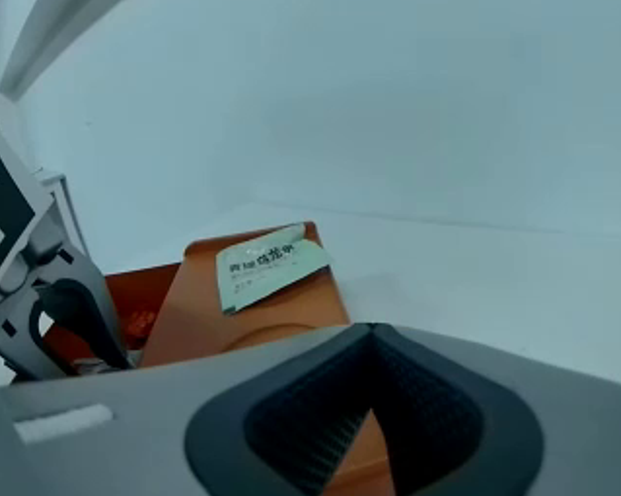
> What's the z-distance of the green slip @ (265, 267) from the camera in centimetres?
About 24.6 centimeters.
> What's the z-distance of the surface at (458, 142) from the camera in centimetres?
About 36.1 centimeters.
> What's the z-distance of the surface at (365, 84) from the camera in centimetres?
About 39.9 centimeters.
